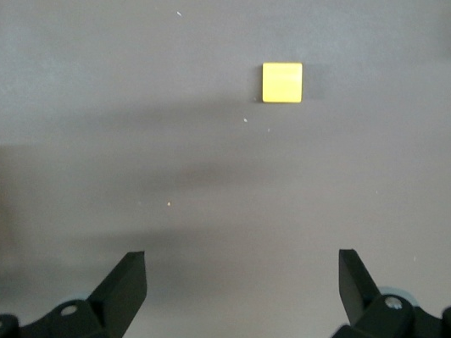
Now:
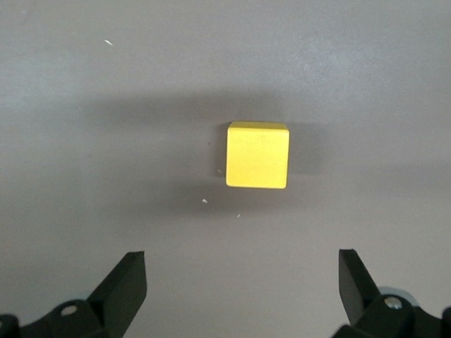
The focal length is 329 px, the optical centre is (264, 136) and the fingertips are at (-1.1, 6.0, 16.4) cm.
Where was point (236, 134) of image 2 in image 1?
[268, 67]
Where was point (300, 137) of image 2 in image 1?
[309, 73]
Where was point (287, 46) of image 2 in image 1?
[298, 11]
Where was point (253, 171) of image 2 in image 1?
[280, 91]
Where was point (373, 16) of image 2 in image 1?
out of view
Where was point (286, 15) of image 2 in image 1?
out of view
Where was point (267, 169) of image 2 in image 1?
[289, 89]
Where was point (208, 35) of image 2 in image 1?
[245, 6]
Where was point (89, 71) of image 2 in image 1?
[166, 33]
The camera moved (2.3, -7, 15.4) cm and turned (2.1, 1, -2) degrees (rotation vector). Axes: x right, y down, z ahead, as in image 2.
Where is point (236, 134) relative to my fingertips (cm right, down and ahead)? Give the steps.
In image 1: (268, 67)
Lens distortion: small
Corrected for the turn = (268, 67) rotated by (-2.1, -1, 2) degrees = (264, 80)
Shift in y = 80 - 134 = -54 px
Pixels from centre = 80 - 136 = -56 px
Depth = (focal length · move down - pixels from centre · move ahead) / shift = (329 · (-7) - (-56) · 15.4) / (-54) = (-2303 - (-862.4)) / (-54) = -1440.6 / (-54) = 26.7 cm
Right of the camera = (x - centre x) · depth / focal length = (236 - 264) · 26.7 / 329 = -2.3 cm
Down from the camera = (y - centre y) · depth / focal length = (134 - 136) · 26.7 / 329 = -0.2 cm
From the fingertips = (right, down, depth) - fingertips = (-2.3, -0.2, 26.7) - (-1.1, 6.0, 16.4) = (-1.2, -6.2, 10.3) cm
Between the fingers? no
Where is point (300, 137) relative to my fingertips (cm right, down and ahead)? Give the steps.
In image 1: (309, 73)
Lens distortion: small
Corrected for the turn = (309, 73) rotated by (-2.1, -1, 2) degrees = (305, 87)
Shift in y = 87 - 137 = -50 px
Pixels from centre = 87 - 136 = -49 px
Depth = (focal length · move down - pixels from centre · move ahead) / shift = (329 · (-7) - (-49) · 15.4) / (-50) = (-2303 - (-754.6)) / (-50) = -1548.4 / (-50) = 31.0 cm
Right of the camera = (x - centre x) · depth / focal length = (300 - 264) · 31.0 / 329 = 3.4 cm
Down from the camera = (y - centre y) · depth / focal length = (137 - 136) · 31.0 / 329 = 0.1 cm
From the fingertips = (right, down, depth) - fingertips = (3.4, 0.1, 31.0) - (-1.1, 6.0, 16.4) = (4.5, -5.9, 14.6) cm
Between the fingers? no
